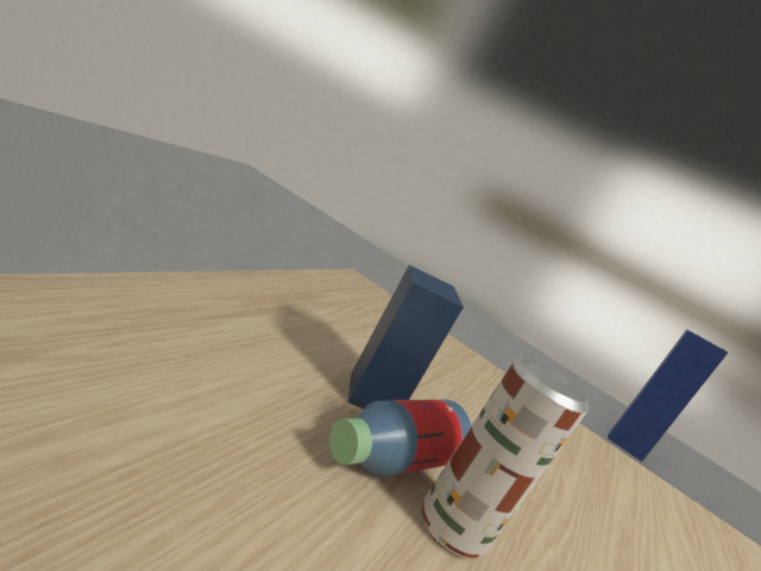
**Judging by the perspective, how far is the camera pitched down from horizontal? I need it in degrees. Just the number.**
16

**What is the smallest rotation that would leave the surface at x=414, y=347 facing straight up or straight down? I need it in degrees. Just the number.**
90

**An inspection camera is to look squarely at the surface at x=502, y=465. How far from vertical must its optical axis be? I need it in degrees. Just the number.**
90

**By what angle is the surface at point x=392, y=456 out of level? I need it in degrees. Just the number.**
80

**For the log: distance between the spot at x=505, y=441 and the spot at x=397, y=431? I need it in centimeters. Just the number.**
8

